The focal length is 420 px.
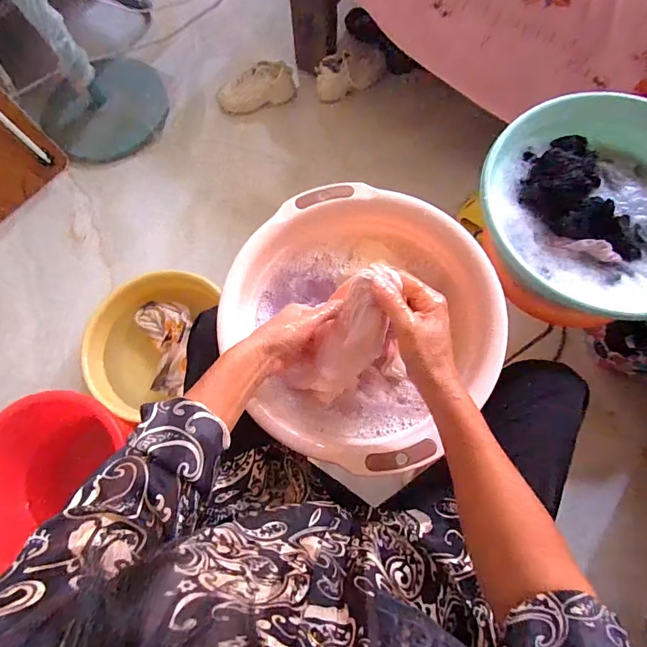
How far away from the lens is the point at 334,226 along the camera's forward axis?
62.0cm

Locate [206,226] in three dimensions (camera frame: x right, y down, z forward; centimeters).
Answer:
(-33.8, -28.2, 122.8)

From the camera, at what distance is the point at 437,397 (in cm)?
41.8

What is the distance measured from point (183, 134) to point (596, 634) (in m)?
1.49

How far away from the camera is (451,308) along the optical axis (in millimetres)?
591

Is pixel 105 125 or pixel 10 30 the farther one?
pixel 105 125

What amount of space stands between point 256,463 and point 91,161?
120.3 cm

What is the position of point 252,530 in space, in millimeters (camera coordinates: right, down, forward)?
(-64, 186, 382)

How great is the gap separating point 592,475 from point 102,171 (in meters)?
1.57

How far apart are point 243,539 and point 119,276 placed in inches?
40.48

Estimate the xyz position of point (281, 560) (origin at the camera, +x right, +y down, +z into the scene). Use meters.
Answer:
(-0.034, 0.194, 0.348)

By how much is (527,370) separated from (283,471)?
1.235 ft

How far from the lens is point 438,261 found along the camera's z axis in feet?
1.95

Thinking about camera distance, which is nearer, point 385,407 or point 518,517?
point 518,517

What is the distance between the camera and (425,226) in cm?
58.6

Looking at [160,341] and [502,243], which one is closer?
[502,243]

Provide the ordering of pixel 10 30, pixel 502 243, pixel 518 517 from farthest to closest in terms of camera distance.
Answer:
pixel 10 30, pixel 502 243, pixel 518 517

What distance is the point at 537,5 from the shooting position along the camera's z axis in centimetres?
79.4

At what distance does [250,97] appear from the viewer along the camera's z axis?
1.31 m

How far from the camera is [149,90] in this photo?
135.2cm

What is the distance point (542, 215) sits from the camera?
636mm

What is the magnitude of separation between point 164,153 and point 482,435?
130.4 centimetres

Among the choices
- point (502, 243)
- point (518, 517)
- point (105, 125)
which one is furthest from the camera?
point (105, 125)
